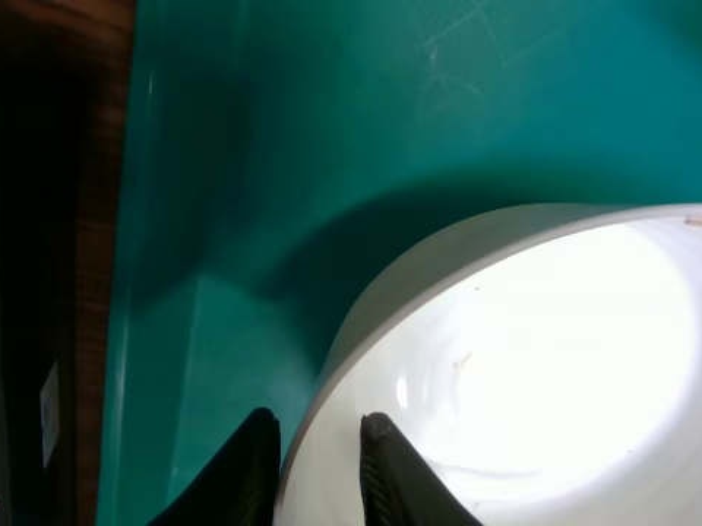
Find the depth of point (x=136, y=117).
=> Approx. 9.9cm.
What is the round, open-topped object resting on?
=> It is resting on a smooth teal-green tray-like surface.
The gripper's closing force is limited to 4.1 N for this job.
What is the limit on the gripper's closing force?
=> 4.1 N
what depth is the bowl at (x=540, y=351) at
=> Approx. 12.1cm.
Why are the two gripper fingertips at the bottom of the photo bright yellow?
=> They aren't yellow; they're black.
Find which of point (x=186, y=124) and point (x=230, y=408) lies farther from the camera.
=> Point (x=230, y=408).
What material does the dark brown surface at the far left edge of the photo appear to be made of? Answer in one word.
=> Wood
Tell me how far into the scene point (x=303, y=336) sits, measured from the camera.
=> Approx. 12.2cm.
